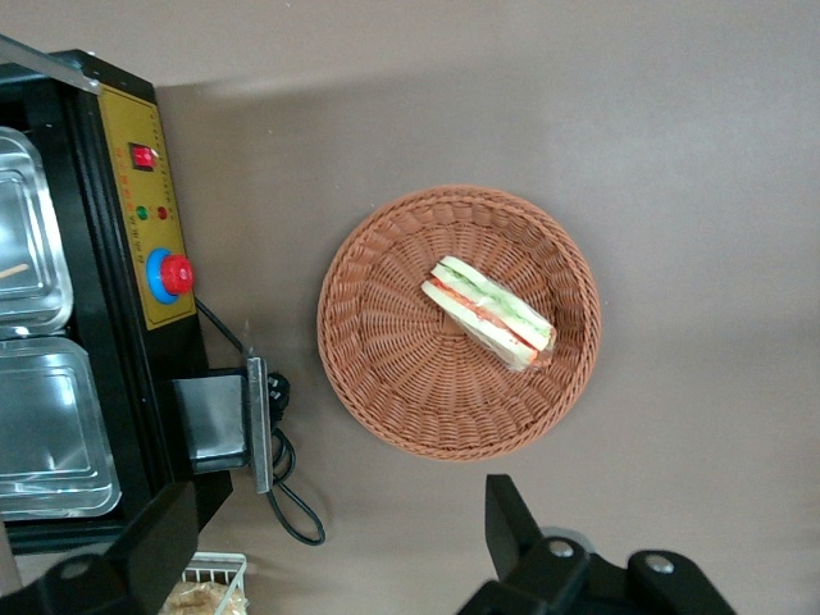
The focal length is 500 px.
The real width of the round orange-brown wicker basket is roughly 29.1 centimetres.
The triangular layered sandwich appears at a camera distance of 47.1 centimetres.
The round orange-brown wicker basket lies at roughly 57.4 centimetres from the camera.
